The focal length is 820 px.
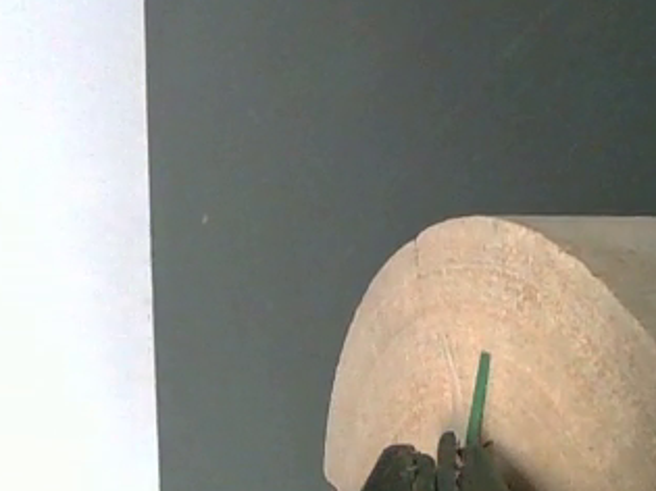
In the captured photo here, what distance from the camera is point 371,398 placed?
4.92 inches

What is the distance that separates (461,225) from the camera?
0.100 m

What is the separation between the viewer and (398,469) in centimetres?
8.4

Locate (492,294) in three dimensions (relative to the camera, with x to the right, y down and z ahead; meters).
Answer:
(0.019, 0.006, 0.093)

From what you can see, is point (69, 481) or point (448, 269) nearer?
point (448, 269)

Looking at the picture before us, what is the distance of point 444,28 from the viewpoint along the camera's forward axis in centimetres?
20.1

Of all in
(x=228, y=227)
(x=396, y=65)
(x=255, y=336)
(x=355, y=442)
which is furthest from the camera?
(x=228, y=227)

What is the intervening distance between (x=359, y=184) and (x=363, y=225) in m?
0.013

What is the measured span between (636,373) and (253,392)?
11.26 inches

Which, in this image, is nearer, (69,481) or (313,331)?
(313,331)

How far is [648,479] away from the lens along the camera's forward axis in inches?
2.77

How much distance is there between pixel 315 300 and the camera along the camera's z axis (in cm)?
28.2

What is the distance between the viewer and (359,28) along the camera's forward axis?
0.814 ft

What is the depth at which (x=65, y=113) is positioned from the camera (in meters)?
0.549

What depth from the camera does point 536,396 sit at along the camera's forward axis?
0.281 feet

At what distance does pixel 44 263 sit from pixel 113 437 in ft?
0.376

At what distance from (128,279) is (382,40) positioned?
35.1cm

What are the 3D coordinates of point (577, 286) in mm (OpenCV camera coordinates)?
(25, 4, 79)

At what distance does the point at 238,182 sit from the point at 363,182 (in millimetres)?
132

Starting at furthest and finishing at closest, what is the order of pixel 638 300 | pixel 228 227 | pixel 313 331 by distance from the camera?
1. pixel 228 227
2. pixel 313 331
3. pixel 638 300

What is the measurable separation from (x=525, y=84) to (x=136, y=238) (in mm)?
418

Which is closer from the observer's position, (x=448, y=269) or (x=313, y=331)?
(x=448, y=269)

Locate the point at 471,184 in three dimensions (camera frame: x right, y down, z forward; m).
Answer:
(0.034, -0.014, 0.190)
